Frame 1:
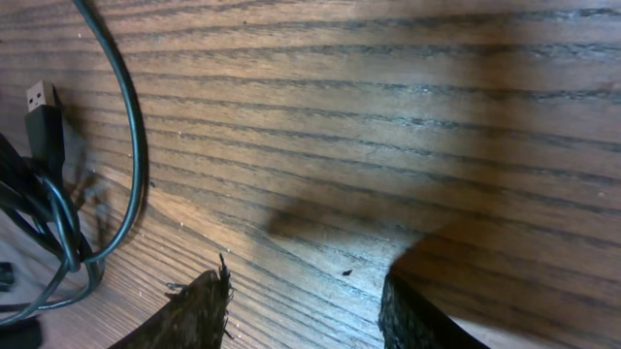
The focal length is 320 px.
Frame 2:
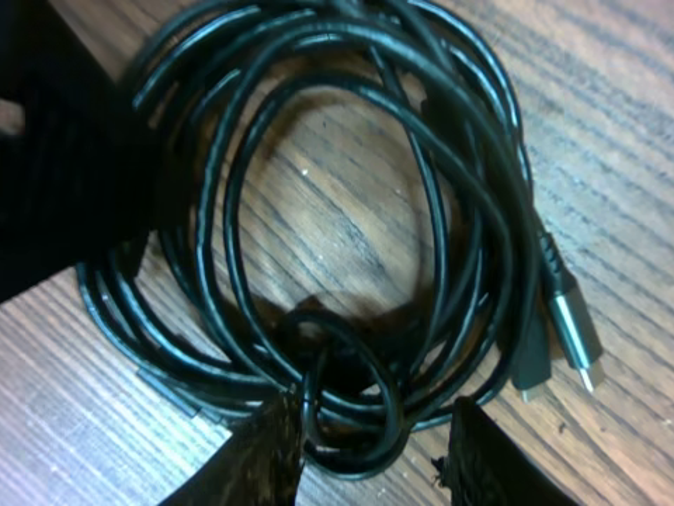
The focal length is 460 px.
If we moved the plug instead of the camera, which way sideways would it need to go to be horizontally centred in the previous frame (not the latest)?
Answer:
right
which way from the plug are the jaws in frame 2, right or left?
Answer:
left
